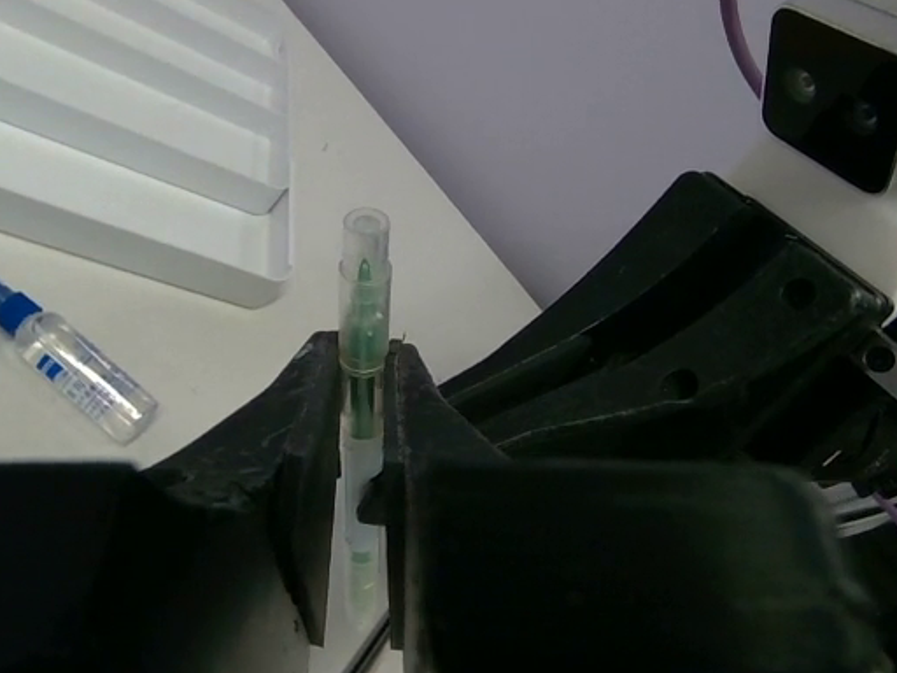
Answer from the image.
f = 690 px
The tray at 93,114: how far in front of the fingers, along the direction the hand points? [inches] No need to be exact.
12 inches
Need to know: does aligning with the tray at 93,114 require a leftward move of the jaws? Return a boolean.
true
